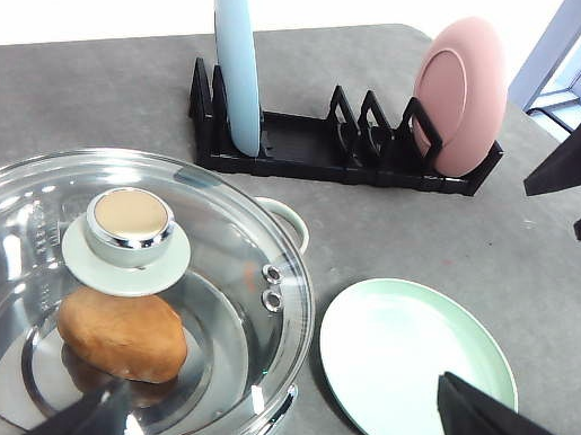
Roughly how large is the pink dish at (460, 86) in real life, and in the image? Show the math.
Physical size ≈ 19.3 cm
Opposite edges: (460, 20), (460, 176)
Apparent size = 176 - 20 = 156 px
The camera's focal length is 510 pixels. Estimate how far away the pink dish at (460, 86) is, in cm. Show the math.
Depth = focal length * physical size / apparent size = 510 * 19.3 / 156 = 63.1 cm
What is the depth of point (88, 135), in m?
0.613
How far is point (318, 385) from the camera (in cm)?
47.7
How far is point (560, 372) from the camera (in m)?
0.573
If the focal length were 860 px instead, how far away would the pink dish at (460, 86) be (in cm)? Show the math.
Depth = focal length * physical size / apparent size = 860 * 19.3 / 156 = 106.4 cm
